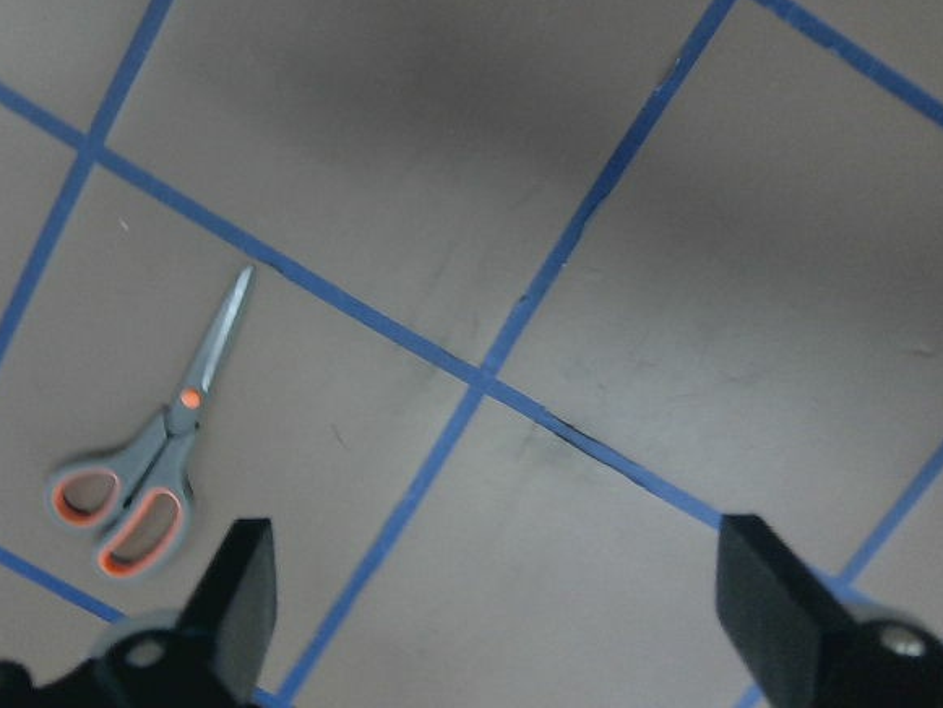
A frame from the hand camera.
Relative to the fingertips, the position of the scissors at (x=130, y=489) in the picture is higher.
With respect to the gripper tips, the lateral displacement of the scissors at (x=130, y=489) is 18.4 cm to the left.
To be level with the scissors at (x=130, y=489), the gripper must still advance 26.1 cm.
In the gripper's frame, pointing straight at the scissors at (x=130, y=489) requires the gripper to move down.
